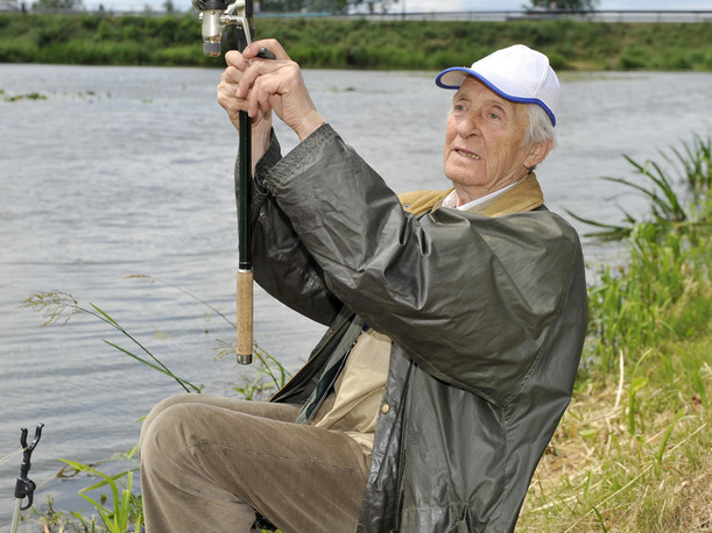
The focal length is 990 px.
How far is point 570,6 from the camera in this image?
248ft

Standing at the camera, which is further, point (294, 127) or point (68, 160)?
point (68, 160)

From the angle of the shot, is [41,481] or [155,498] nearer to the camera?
[155,498]

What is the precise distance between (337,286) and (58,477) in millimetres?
2653

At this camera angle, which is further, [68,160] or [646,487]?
[68,160]

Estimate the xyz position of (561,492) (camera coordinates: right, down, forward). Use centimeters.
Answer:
(70, 77, 343)

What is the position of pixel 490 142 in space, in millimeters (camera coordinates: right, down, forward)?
(320, -297, 2389)

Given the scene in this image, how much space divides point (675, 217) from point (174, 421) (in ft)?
22.4

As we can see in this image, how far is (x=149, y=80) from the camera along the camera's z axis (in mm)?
32143

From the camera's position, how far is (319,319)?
2814 mm

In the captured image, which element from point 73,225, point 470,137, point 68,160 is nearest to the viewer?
point 470,137

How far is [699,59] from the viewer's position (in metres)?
50.6

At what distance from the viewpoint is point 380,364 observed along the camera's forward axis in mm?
2305

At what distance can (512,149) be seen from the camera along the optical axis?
7.86ft

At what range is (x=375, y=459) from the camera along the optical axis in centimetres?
207

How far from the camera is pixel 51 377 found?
5301 millimetres

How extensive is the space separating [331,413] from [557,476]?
1800 mm

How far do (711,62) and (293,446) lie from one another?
51.1 meters

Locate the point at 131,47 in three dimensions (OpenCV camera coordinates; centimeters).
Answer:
(-1067, -1042, 4674)

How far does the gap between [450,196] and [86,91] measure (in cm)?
2509

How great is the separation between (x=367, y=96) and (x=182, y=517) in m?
24.6

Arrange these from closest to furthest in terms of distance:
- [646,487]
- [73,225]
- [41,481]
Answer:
[646,487] → [41,481] → [73,225]

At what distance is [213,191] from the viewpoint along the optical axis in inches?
451
